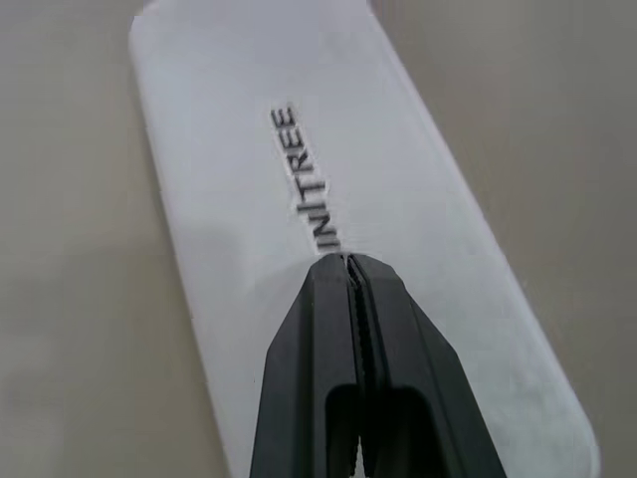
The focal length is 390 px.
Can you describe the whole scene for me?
A flat white rectangular object with rounded corners lies at an angle on a plain greyish-beige surface. Dark lettering reading "INITREE" runs along it, and a dark gripper reaches in from the bottom of the view, over the white object.

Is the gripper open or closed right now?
The gripper is closed, with its finger tips together.

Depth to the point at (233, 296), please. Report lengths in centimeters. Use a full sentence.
In this image, the depth of the point at (233, 296) is roughly 10.9 centimeters.

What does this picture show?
It shows a dark gripper over a flat white object with rounded corners and dark lettering, resting on a plain surface.

